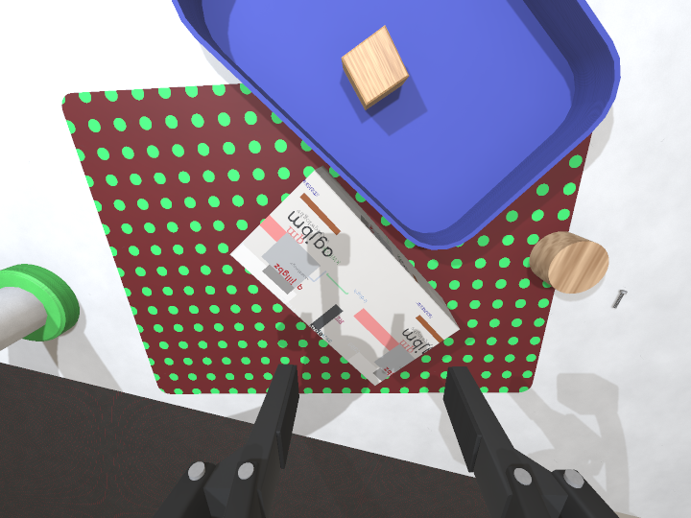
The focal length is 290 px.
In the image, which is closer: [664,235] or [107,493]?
[664,235]

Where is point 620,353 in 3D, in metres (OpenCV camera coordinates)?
(0.318, 0.109, 0.338)

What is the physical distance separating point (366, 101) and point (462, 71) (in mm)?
91

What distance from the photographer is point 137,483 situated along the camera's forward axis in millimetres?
1563

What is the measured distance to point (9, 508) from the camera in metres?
1.685

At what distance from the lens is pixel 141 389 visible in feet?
1.258

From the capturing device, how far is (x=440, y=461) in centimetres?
41.2

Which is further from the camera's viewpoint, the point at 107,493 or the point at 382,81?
the point at 107,493

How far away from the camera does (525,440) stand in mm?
392

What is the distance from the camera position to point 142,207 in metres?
0.295

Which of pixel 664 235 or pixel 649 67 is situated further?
pixel 664 235

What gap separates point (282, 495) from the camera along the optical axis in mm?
1555

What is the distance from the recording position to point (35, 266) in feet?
1.055

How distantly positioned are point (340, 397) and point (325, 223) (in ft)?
0.829

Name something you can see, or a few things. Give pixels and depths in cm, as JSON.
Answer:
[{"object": "cylinder", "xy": [569, 262], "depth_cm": 26.6}, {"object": "bolt", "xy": [620, 297], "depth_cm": 30.9}, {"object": "tray", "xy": [452, 106], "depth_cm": 25.0}, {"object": "cube", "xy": [374, 68], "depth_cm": 21.1}, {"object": "box", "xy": [345, 278], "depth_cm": 24.8}]

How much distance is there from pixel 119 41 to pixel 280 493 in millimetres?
1940

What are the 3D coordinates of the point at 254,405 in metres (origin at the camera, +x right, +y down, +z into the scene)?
(-0.120, 0.193, 0.386)

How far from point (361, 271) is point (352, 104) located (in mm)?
145
